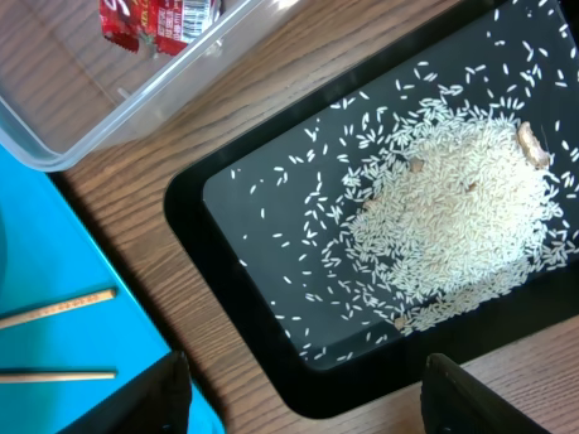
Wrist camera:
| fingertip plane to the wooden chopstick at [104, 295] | 0.186 m. |
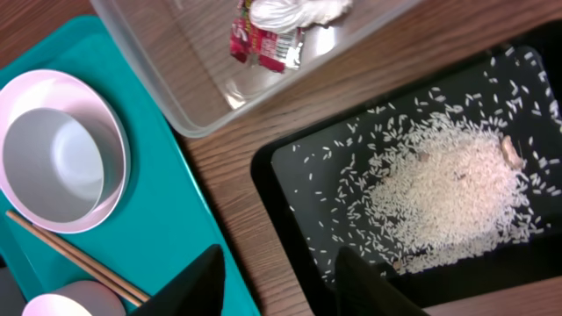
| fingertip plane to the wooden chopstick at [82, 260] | 0.197 m. |
